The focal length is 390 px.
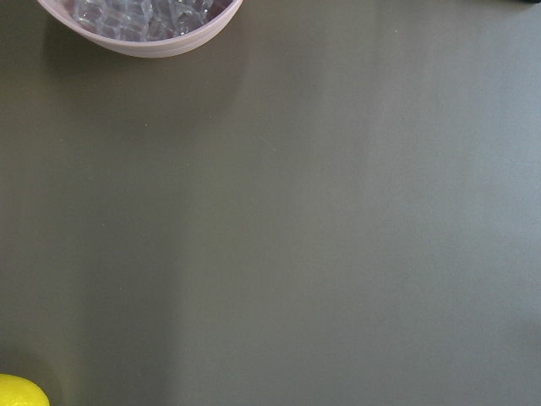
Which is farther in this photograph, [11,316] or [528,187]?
[528,187]

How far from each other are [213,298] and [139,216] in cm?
10.7

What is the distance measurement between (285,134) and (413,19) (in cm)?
18.9

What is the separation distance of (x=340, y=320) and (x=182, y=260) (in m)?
0.168

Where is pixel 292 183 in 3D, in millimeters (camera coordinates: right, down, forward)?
(21, -18, 395)

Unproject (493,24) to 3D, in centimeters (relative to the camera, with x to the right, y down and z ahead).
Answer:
(24.2, -19.3, 42.5)

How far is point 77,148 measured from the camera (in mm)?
378

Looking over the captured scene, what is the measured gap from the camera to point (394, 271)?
0.399 metres

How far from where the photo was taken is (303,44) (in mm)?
405

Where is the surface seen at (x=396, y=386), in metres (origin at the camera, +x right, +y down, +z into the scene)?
(0.126, 0.185, 0.392)

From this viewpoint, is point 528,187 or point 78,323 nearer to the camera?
point 78,323

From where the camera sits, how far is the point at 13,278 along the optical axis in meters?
0.366

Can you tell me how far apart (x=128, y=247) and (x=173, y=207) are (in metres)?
0.057

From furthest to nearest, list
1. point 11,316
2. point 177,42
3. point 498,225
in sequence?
point 498,225 → point 11,316 → point 177,42

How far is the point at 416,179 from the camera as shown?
16.02 inches

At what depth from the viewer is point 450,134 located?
0.413 metres

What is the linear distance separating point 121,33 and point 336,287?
12.42 inches

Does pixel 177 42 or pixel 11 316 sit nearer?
pixel 177 42

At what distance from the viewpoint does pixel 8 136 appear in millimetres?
373

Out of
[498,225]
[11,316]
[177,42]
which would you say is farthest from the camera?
[498,225]

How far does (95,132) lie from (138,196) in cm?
7.5

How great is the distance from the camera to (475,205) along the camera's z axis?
1.348 ft

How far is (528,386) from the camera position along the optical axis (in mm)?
404
